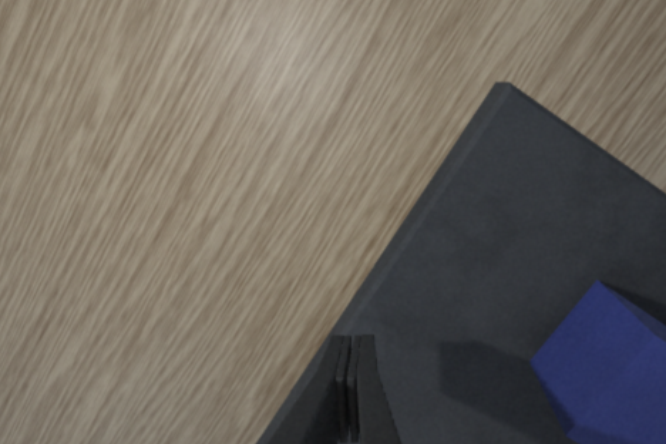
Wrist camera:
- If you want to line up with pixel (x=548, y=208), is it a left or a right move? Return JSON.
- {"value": "right"}
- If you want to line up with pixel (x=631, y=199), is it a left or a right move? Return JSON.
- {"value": "right"}
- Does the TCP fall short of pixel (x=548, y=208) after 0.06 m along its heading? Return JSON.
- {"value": false}
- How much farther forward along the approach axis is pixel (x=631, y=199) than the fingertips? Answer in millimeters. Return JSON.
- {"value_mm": 32}
